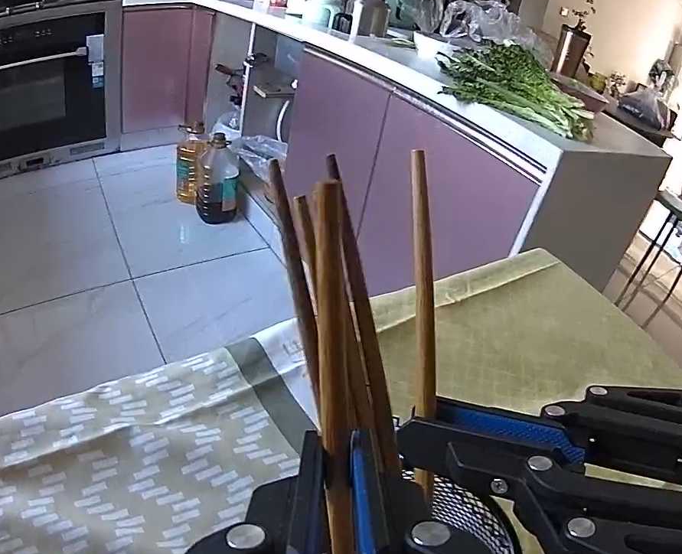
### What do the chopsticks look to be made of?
Brown wood

### Distance from camera: which is greater, the spot at (85, 487) or the tiled kitchen floor at (47, 257)? Format: JSON
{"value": "tiled kitchen floor"}

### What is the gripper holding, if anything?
It seems to have a wooden chopstick between its fingers.

### Could you work out the distance between the tiled kitchen floor at (47, 257) and the spot at (154, 473)? Measure in metres. Round it. Format: JSON
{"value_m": 1.52}

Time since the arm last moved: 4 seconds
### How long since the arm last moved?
The arm last moved 4 seconds ago.

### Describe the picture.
Black gripper fingers reach around wooden chopsticks in a black mesh holder on a cloth-covered table, with a kitchen of pinkish-purple cabinets, an oven, bottles on the tiled floor and leafy greens on the counter behind.

